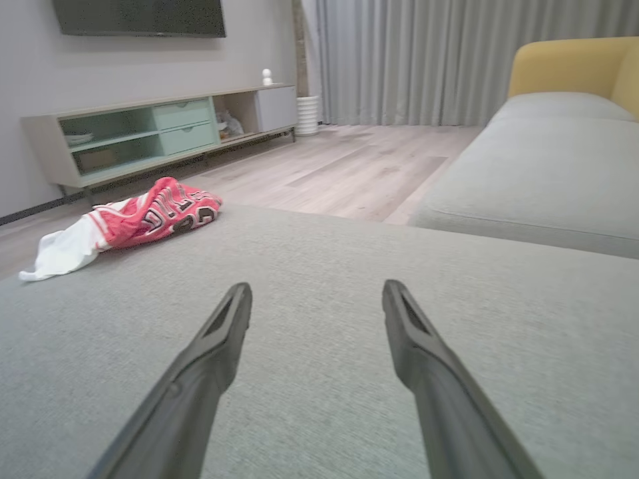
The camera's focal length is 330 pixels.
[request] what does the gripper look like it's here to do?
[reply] probably pick up some crumpled fabric
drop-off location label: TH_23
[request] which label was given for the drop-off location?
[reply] the drop-off location label is TH_23.
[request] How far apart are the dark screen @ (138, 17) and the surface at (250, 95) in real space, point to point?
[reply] Approximately 0.87 m
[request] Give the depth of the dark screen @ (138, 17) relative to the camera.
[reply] Approximately 2.06 m
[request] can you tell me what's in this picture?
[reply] a two-fingered gripper is over a grey surface with a crumpled red and white cloth on it, in a room with a low tv cabinet, a wall-mounted tv, grey curtains and a yellow and grey sofa.
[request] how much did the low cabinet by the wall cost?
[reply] can't tell from the photo
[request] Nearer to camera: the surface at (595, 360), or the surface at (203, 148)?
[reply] The surface at (595, 360)
